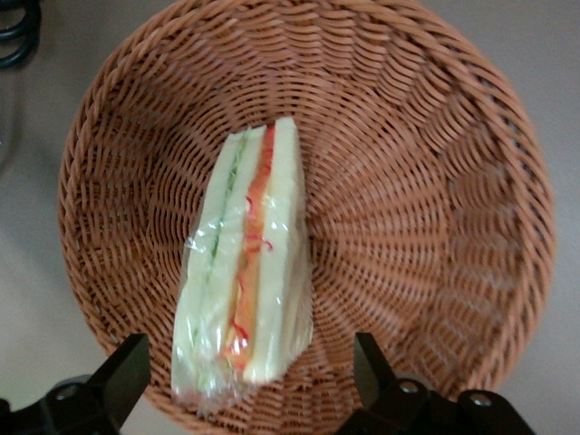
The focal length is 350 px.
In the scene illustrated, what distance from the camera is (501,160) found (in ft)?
0.605

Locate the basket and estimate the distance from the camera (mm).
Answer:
[427,209], 230 mm

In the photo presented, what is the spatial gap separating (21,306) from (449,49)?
1.350ft

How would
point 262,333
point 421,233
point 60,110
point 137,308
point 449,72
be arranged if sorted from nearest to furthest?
1. point 262,333
2. point 449,72
3. point 421,233
4. point 137,308
5. point 60,110

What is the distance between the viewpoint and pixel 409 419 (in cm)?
9.1

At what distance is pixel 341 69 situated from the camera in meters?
0.224

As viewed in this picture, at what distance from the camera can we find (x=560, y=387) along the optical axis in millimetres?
247

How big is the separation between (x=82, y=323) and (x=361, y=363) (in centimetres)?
29.9

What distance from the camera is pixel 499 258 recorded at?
0.197 m

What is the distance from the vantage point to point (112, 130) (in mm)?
229

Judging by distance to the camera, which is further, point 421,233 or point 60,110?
point 60,110

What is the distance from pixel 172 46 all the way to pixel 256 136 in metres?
0.073

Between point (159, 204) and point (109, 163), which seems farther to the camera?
point (159, 204)

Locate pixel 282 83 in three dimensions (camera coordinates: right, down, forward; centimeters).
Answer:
(-0.7, -9.4, 23.9)

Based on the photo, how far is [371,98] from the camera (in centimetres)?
22.6

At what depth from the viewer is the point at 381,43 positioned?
0.198 m

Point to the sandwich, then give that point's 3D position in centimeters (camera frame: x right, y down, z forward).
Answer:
(249, 271), at (-2.0, 2.3, 16.8)

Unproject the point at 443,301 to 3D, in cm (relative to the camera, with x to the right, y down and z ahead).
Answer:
(9.8, 5.2, 22.8)

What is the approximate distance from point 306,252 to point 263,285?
6.9 cm
